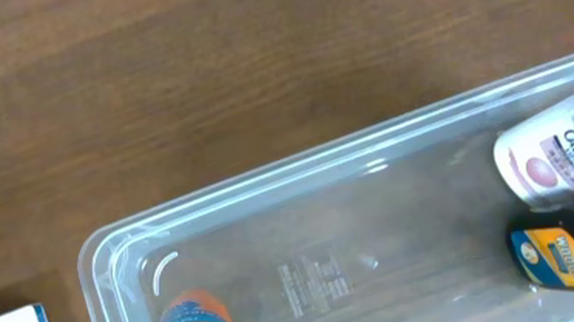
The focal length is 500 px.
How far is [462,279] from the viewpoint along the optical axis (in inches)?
13.82

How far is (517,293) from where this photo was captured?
1.159ft

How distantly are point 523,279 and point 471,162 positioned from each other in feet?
0.278

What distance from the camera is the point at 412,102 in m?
0.378

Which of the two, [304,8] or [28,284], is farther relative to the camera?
[304,8]

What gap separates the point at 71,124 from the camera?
345 mm

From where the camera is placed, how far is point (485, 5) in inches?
15.82

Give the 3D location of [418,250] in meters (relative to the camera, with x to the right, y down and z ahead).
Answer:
(0.087, 0.061, 0.352)

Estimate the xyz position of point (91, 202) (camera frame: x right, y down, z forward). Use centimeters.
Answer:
(-13.6, 2.9, 33.4)

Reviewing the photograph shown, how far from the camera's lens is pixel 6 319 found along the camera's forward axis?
11.22 inches

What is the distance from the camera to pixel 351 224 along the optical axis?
351 millimetres

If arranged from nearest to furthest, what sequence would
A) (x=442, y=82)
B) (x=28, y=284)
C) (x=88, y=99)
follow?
1. (x=28, y=284)
2. (x=88, y=99)
3. (x=442, y=82)

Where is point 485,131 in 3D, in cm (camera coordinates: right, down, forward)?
(13.6, -2.0, 37.7)

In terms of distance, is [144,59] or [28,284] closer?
[28,284]

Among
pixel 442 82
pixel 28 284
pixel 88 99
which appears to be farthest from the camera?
pixel 442 82

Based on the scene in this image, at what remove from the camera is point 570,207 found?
0.315m

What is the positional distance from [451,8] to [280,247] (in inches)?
8.61

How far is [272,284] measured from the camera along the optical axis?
1.098ft

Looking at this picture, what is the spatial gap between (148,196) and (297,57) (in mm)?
148

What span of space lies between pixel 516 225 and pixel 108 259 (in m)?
0.263

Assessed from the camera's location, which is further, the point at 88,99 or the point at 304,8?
the point at 304,8

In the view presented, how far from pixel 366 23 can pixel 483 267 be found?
0.190 metres
